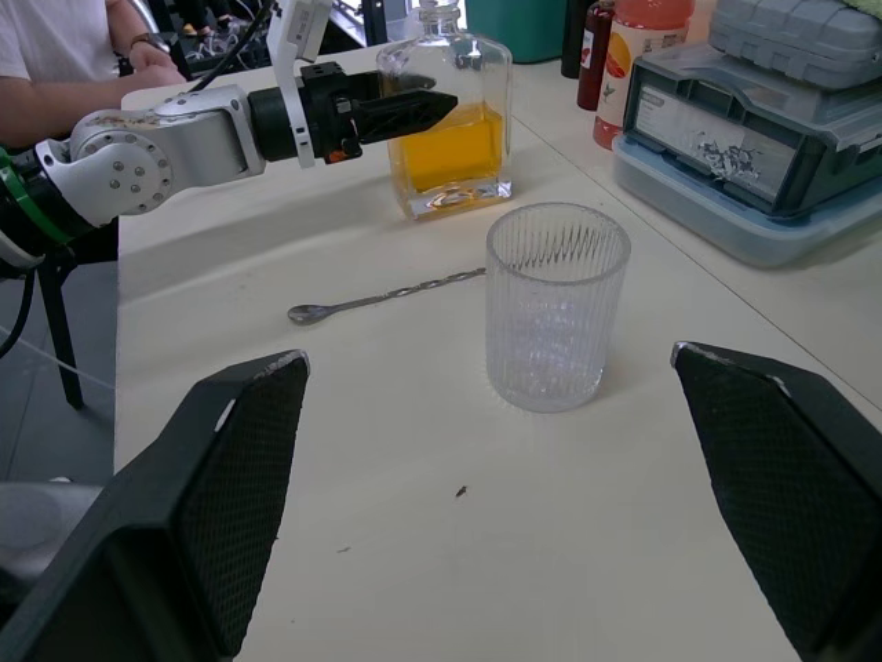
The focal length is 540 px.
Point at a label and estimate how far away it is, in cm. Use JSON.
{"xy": [742, 157], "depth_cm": 36.8}
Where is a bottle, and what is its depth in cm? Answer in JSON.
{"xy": [648, 26], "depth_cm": 43.3}
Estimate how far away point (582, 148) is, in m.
0.51
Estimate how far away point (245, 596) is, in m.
0.07
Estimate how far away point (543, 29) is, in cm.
63.0
